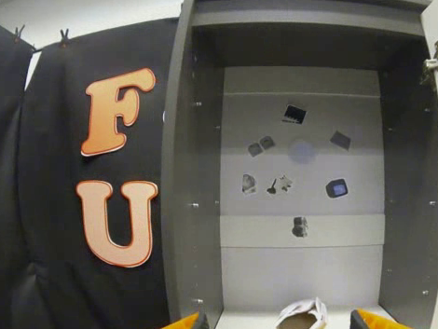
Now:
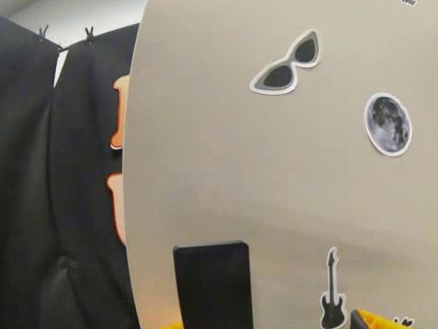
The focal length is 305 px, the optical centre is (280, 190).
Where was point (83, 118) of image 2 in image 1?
[53, 123]
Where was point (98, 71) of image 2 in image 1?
[70, 75]
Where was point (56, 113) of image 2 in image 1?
[26, 116]
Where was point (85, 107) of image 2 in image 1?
[55, 111]
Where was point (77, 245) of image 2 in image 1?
[46, 252]
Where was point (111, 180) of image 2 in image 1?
[81, 186]
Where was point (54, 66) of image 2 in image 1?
[26, 68]
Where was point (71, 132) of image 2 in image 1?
[41, 137]
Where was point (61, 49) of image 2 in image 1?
[34, 51]
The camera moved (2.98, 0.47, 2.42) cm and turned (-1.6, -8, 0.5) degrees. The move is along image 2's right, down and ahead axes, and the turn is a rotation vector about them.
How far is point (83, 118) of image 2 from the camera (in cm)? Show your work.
Same point in image 1: (53, 123)
Lens distortion: too large to triangulate
Estimated depth ≈ 90.9 cm
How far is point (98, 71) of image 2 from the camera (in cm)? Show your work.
Same point in image 1: (70, 75)
Lens distortion: too large to triangulate
Estimated depth ≈ 92.1 cm
